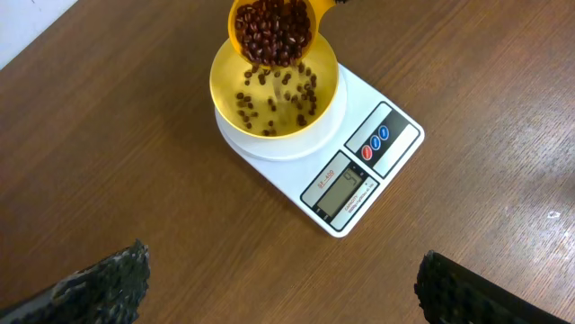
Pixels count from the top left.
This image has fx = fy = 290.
Measure the gap from the fingertips to the scale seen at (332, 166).
Around 22.1 cm
